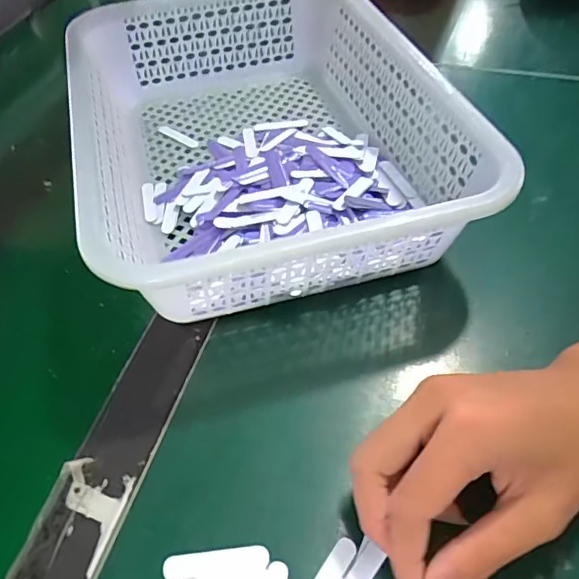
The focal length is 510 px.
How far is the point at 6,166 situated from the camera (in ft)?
1.726

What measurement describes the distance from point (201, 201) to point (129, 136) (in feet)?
0.382

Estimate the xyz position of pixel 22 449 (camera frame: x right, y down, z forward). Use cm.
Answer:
(-32.0, 19.2, 59.2)

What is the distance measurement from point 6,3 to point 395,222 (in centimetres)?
71.3

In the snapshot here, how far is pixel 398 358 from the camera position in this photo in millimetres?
335

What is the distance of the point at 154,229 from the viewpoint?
39.6cm

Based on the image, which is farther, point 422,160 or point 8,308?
point 8,308

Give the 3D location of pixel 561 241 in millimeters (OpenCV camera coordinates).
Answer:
(220, -39, 432)

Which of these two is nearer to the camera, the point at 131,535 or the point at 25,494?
the point at 131,535

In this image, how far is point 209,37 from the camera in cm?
51.4

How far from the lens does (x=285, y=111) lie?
51.0 cm

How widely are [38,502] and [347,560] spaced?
48.8 cm

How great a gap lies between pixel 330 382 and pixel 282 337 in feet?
0.146

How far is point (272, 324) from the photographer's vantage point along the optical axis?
0.345 m

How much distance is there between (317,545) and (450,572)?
6.6 centimetres

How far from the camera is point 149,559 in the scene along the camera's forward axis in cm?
24.8

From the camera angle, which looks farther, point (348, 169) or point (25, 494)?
point (25, 494)

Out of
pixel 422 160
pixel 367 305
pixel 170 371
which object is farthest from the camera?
pixel 422 160

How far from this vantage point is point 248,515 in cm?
26.2

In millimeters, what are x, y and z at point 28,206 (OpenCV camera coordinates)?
(-282, -89, 544)

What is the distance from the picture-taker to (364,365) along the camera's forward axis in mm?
326

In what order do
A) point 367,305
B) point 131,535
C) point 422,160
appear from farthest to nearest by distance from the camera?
point 422,160, point 367,305, point 131,535

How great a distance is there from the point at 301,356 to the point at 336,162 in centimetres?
17.8
